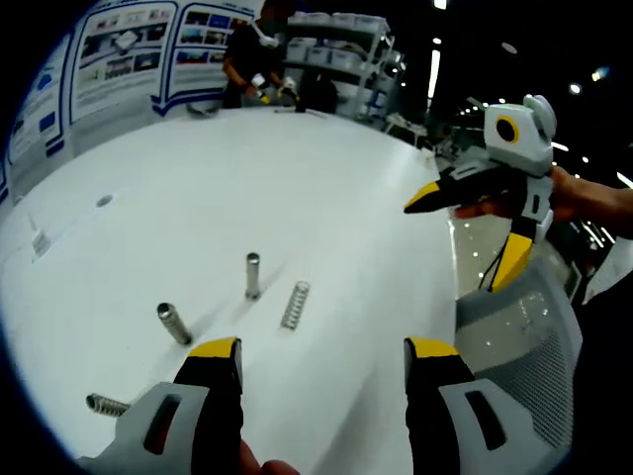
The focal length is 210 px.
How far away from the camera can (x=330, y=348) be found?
0.182 m

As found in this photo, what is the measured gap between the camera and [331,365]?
0.169m

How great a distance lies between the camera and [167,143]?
0.448 metres

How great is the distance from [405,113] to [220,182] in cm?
606.2

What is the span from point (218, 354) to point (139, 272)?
18.6cm

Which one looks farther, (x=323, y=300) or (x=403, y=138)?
(x=403, y=138)

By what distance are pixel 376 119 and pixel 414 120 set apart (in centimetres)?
284.7

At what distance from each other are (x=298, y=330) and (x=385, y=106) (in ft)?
12.779

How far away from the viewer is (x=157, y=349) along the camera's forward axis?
129mm

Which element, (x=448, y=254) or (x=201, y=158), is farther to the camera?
(x=201, y=158)

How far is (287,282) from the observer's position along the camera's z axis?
22.9cm

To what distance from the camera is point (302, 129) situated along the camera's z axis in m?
0.801

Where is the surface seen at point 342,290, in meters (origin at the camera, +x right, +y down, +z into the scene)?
(0.027, 0.056, 0.239)

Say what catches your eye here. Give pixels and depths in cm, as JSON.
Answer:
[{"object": "loose spring", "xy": [296, 305], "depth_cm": 20.3}]

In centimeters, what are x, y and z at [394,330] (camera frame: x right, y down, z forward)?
(8.4, 9.8, 21.1)

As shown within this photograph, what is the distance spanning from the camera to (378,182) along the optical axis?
0.522 m

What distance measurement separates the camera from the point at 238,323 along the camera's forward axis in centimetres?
17.8

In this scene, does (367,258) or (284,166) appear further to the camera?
(284,166)
